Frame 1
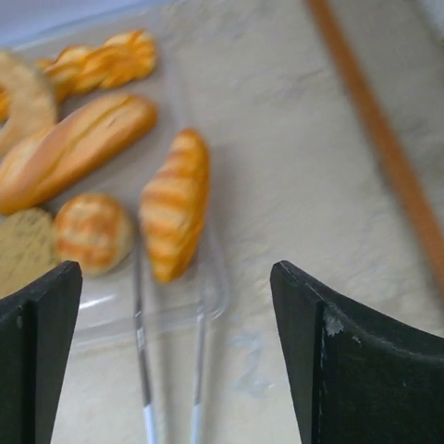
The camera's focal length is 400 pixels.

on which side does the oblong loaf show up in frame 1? left
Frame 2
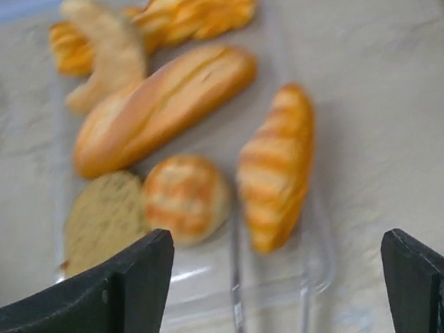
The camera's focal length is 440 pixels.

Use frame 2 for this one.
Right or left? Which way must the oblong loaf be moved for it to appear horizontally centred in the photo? right
